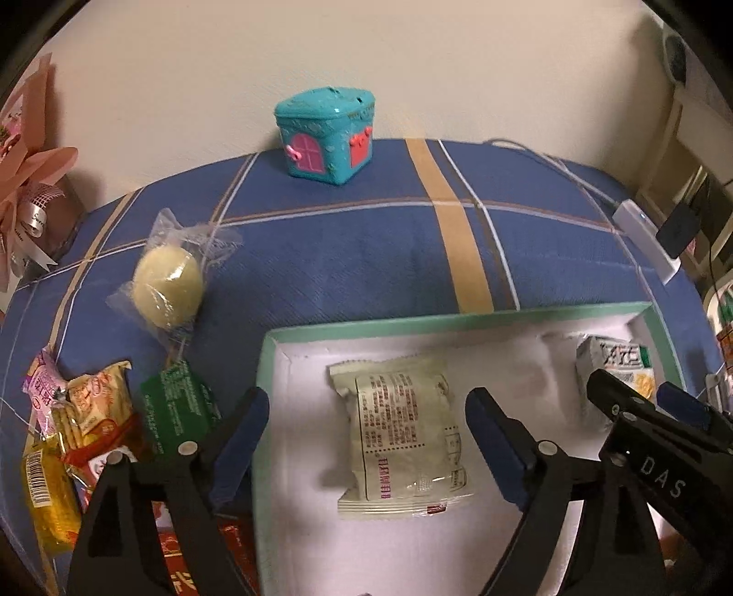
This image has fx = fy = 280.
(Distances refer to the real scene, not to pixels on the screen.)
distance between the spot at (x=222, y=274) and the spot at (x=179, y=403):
0.107 m
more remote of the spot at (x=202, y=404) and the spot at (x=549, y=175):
the spot at (x=549, y=175)
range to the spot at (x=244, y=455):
0.079 m
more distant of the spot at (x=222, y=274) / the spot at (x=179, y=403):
the spot at (x=222, y=274)
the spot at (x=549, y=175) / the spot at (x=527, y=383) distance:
0.294 m
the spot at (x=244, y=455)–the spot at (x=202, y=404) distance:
0.064 m
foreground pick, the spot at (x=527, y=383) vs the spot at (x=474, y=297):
the spot at (x=527, y=383)
